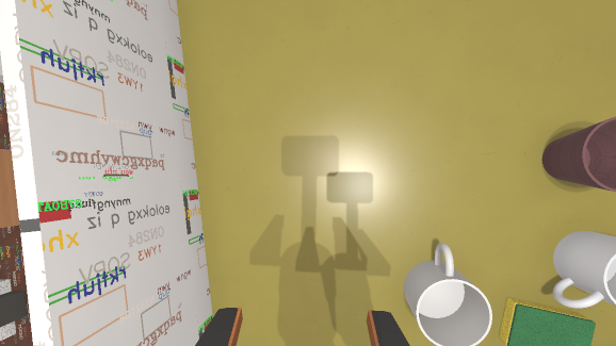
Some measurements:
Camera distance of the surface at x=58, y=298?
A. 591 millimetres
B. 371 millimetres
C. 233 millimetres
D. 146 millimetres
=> C
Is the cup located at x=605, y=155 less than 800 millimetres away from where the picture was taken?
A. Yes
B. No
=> A
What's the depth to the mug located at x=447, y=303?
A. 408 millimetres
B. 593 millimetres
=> A
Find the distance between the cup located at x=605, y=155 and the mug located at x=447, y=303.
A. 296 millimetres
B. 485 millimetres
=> A
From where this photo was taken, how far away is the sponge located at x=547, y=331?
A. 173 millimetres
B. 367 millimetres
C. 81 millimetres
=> B
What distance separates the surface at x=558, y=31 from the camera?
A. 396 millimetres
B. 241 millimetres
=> A
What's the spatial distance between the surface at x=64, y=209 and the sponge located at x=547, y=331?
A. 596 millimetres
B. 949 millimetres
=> A
